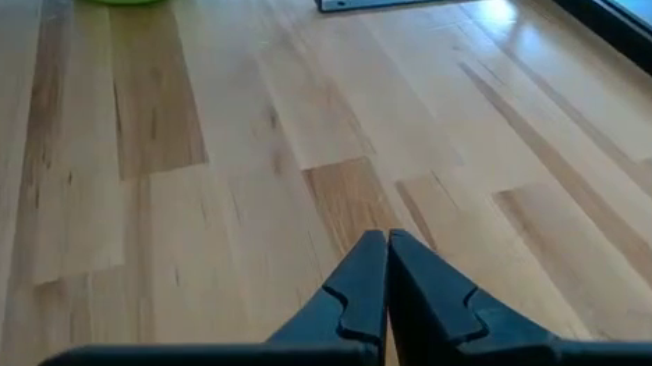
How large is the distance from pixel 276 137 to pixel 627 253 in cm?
18.9

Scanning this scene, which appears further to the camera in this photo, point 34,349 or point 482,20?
point 482,20

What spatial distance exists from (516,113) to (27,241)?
272mm

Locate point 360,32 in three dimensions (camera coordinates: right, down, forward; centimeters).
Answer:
(2.6, -11.1, 33.2)

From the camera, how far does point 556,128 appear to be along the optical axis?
0.895ft

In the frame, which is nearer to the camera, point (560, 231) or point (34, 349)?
point (34, 349)

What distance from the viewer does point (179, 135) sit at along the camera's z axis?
0.251m

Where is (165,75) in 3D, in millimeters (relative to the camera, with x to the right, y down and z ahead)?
(-100, -67, 286)

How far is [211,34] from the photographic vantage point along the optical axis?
320 mm

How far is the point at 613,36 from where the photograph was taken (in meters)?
0.341

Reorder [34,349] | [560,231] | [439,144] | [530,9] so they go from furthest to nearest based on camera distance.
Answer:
[530,9] → [439,144] → [560,231] → [34,349]

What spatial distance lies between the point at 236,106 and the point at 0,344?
0.520 ft

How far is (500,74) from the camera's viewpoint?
30.8 centimetres

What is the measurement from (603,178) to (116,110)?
27.9 cm

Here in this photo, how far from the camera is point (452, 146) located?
10.11 inches

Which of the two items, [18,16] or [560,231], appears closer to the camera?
[560,231]

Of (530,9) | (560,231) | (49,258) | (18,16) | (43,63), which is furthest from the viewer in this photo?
(530,9)

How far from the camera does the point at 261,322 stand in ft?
0.604

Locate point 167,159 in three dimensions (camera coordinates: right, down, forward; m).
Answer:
(-0.082, -0.012, 0.240)

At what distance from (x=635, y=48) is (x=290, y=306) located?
1.057 feet

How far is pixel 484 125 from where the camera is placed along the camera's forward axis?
270mm

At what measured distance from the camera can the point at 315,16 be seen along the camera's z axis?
34.5cm

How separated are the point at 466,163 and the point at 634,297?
0.101 meters
